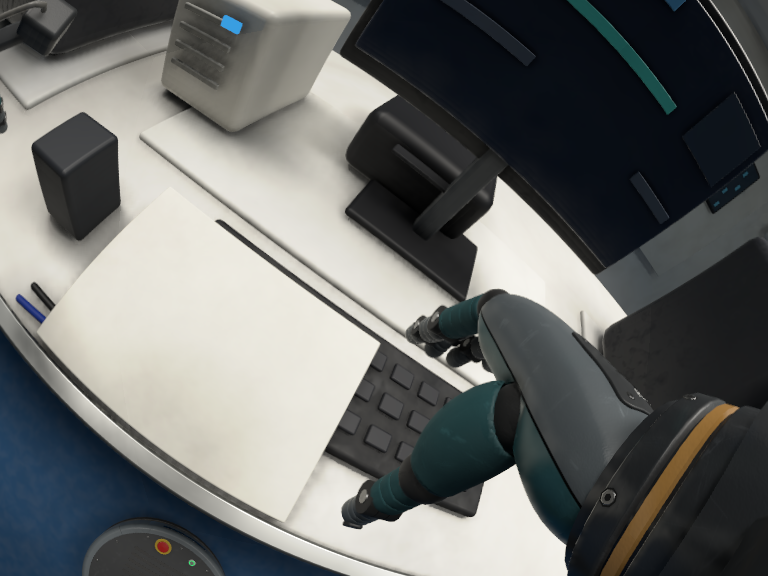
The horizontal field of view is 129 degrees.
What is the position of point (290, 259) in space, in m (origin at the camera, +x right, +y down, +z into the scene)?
(-0.141, -0.043, 0.501)

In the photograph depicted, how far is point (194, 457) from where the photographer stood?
0.29 m

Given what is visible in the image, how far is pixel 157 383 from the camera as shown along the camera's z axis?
11.77 inches

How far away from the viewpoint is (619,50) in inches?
11.11

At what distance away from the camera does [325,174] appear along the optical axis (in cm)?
61.8

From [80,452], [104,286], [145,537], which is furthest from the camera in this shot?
[80,452]

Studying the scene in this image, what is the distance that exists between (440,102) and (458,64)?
2.52 inches

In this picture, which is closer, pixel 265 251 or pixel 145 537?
pixel 265 251

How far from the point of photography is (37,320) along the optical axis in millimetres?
250

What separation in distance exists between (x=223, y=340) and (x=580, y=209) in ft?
1.74

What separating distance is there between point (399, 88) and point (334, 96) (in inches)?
17.05

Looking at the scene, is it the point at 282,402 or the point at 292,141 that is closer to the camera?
the point at 282,402

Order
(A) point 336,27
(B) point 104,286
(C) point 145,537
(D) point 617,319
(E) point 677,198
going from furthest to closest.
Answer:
1. (D) point 617,319
2. (C) point 145,537
3. (A) point 336,27
4. (E) point 677,198
5. (B) point 104,286

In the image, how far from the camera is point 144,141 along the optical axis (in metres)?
0.44

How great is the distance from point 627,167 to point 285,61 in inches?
22.77

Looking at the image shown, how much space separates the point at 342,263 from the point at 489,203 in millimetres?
304

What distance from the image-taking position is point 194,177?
1.518 feet

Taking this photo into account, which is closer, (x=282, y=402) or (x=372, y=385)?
(x=282, y=402)

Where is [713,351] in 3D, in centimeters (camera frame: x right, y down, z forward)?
(77.2, 14.9, 52.1)

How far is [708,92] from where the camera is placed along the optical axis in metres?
0.25

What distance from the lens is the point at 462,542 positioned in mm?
407

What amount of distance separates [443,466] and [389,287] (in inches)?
18.59

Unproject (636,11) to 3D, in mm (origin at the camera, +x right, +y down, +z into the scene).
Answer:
(314, -344, 238)
